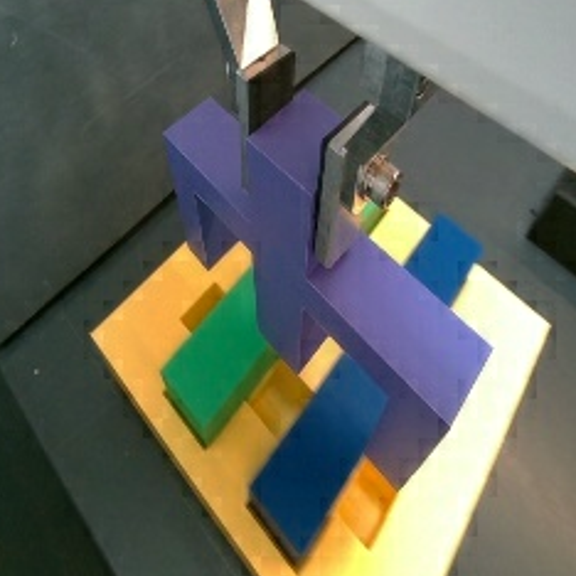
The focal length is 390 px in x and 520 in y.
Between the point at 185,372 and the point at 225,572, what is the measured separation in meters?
0.109

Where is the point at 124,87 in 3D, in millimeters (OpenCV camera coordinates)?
(-146, -134, 334)

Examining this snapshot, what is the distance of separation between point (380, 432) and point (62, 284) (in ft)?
0.917

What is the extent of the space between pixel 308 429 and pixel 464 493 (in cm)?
10.0

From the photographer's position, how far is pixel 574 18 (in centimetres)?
5.5

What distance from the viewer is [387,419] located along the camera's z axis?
0.508ft

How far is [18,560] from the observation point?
18.8 cm

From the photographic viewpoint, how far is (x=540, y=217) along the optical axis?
377mm

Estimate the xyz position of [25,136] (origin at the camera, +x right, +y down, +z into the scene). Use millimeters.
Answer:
(-207, -90, 292)

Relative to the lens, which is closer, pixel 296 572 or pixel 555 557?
pixel 296 572

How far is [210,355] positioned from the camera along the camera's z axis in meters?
0.224

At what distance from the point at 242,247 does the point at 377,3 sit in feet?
0.741

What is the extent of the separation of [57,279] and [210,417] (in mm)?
193

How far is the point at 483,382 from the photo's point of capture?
261 mm

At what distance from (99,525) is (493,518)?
273mm

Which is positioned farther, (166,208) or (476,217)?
(476,217)

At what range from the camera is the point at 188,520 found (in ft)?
0.852

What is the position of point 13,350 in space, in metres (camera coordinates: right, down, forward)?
(-0.221, 0.038, 0.299)

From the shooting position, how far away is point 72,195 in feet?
1.037

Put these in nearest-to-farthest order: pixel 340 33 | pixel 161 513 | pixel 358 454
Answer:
pixel 358 454, pixel 161 513, pixel 340 33

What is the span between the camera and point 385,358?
13.5 cm

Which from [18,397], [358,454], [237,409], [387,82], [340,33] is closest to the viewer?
[387,82]

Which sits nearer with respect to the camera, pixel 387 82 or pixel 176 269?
pixel 387 82
